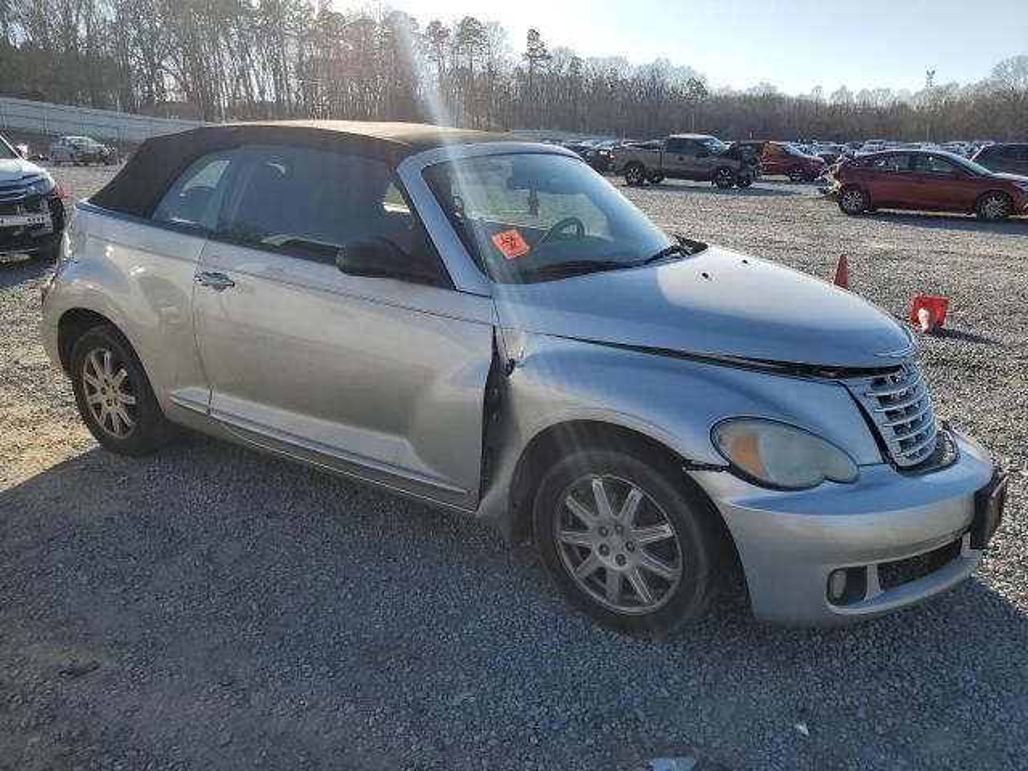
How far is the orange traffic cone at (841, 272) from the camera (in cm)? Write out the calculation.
Endpoints: (841, 252), (841, 287)
Real size ≈ 34.3 cm
Size in pixels = 287 - 252 = 35 px
Focal length ≈ 800 px
Depth = focal length * real size / size in pixels = 800 * 34.3 / 35 = 784.0 cm
